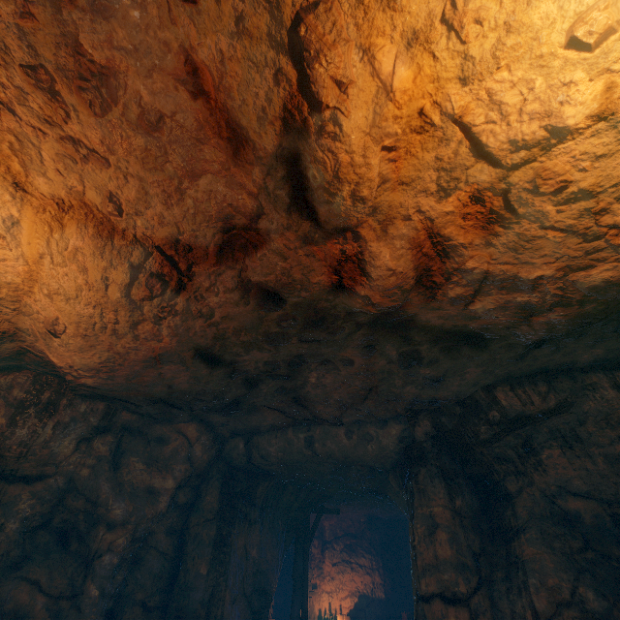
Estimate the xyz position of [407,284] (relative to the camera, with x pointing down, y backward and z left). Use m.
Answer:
(-0.34, -4.13, -1.30)

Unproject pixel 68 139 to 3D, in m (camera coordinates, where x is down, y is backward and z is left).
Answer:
(-1.94, -3.52, 2.74)

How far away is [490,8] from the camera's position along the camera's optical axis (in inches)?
92.0

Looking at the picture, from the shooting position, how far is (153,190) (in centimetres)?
377

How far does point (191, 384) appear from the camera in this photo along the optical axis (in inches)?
253

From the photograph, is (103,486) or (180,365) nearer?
(180,365)

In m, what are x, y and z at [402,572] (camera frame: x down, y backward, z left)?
(11.70, -13.84, -4.13)

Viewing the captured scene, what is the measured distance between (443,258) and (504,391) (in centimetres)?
406

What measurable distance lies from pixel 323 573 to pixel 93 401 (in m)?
14.0

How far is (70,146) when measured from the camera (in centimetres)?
359

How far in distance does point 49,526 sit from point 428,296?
9.59 metres

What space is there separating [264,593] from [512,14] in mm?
13688

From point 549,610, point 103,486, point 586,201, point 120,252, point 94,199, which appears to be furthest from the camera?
point 103,486

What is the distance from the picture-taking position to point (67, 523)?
7160 millimetres

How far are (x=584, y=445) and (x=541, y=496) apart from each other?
1.43 m

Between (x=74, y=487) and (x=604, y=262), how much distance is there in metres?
10.6

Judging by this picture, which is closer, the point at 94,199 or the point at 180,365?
the point at 94,199

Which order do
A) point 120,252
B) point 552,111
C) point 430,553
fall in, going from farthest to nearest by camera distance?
1. point 430,553
2. point 120,252
3. point 552,111

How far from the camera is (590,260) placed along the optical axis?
356 centimetres

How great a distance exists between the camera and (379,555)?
14320mm

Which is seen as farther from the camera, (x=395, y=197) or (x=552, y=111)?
(x=395, y=197)

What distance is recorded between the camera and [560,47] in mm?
2363

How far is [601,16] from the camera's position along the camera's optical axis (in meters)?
2.20
